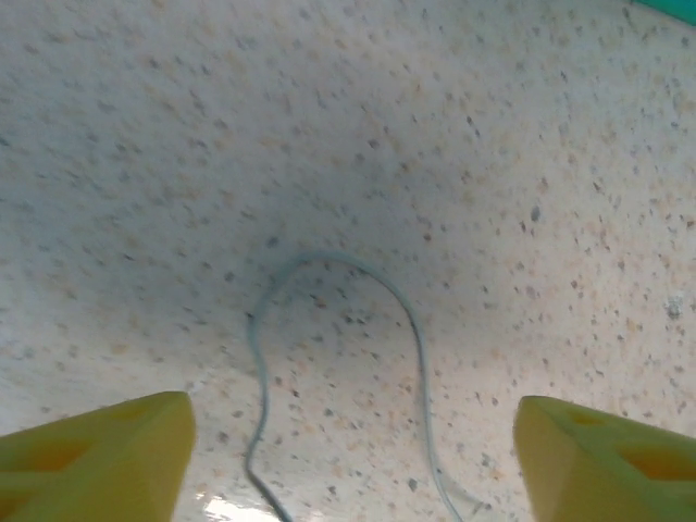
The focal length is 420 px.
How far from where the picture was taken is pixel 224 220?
144mm

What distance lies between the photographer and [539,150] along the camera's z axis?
0.154 m

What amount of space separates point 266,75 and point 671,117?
0.499 feet

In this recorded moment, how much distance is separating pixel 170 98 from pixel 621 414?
196mm

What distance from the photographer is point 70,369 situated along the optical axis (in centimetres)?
13.8

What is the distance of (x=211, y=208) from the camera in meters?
0.143

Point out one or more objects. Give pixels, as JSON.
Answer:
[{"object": "pale cable", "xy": [411, 315]}]

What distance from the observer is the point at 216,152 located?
0.474ft

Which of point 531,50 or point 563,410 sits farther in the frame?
point 531,50

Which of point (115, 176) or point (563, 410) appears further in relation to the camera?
point (115, 176)

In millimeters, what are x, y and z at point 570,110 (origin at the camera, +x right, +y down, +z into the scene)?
(83, -56, 156)

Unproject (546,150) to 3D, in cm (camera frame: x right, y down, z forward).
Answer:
(7.3, -4.0, 15.5)

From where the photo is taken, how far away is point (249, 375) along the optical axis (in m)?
0.142

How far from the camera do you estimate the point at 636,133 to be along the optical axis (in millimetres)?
158

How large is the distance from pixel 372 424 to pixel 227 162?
103 mm

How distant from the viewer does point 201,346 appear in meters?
0.141

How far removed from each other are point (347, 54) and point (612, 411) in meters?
0.160
